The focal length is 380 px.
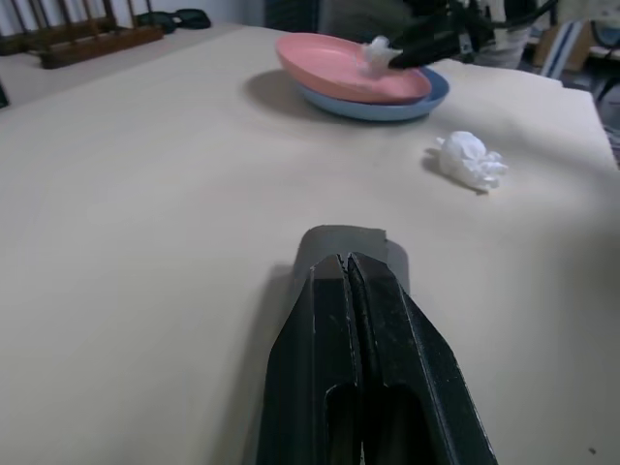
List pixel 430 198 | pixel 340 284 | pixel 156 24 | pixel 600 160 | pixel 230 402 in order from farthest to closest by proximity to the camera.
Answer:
pixel 156 24 > pixel 600 160 > pixel 430 198 > pixel 230 402 > pixel 340 284

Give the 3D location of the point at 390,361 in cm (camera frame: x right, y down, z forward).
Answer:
(1.2, 2.0, 6.0)

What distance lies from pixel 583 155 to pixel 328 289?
438 millimetres

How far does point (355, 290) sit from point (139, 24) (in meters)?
0.789

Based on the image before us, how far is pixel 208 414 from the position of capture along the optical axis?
17.0 centimetres

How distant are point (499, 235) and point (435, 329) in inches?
9.68

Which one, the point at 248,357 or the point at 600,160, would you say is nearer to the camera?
the point at 248,357

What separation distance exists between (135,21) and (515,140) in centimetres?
67.0

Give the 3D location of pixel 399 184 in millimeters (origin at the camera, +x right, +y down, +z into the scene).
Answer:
(73, -41, 331)

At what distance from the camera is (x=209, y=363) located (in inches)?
7.44

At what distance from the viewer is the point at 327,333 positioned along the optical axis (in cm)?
6.4

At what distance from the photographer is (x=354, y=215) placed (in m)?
0.292

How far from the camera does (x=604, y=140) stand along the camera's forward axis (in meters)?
0.433

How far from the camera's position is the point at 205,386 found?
180mm

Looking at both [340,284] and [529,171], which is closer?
[340,284]

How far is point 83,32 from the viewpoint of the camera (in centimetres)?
64.0

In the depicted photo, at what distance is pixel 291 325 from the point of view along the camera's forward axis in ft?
0.224

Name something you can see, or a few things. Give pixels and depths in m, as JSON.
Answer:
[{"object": "blue plate", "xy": [416, 104], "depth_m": 0.420}]
